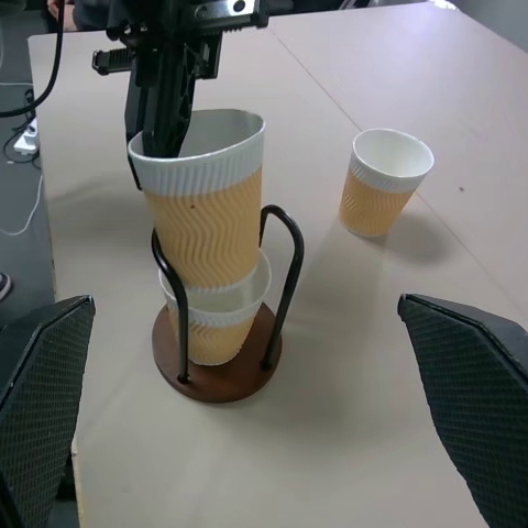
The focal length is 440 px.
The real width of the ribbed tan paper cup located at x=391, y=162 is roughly 62 millimeters.
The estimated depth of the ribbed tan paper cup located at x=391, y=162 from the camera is 408 millimeters.
